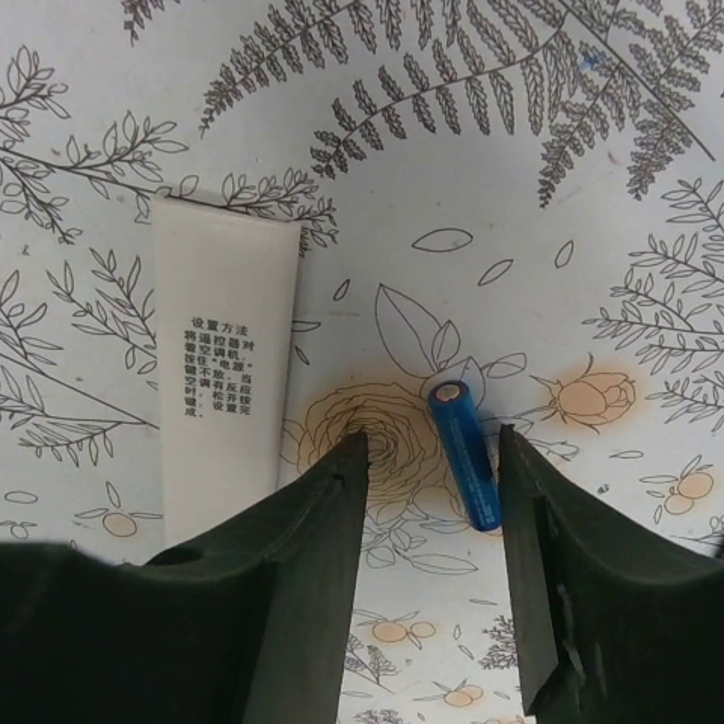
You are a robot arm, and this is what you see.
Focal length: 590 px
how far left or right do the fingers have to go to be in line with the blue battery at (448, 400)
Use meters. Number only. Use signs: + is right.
0.004

